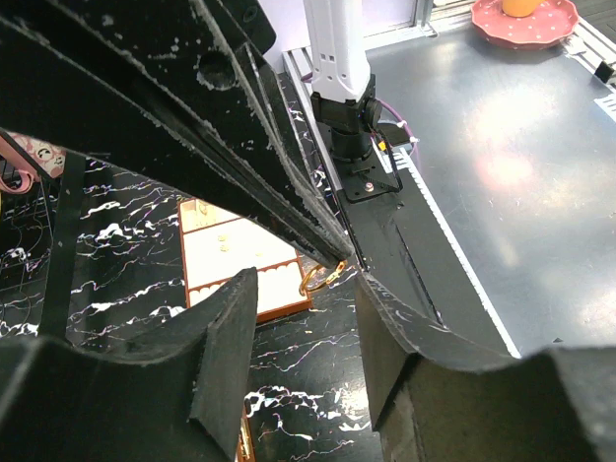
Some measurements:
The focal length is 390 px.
the surface at <183, 166>/the surface at <561, 60> closer to camera = surface at <183, 166>
front-most of the surface at <272, 310>, the surface at <567, 117> = surface at <272, 310>
distance from camera to the surface at <365, 407> (inches) = 17
the surface at <148, 212> depth (inches) = 24
depth to the surface at <590, 138> (inches) = 23
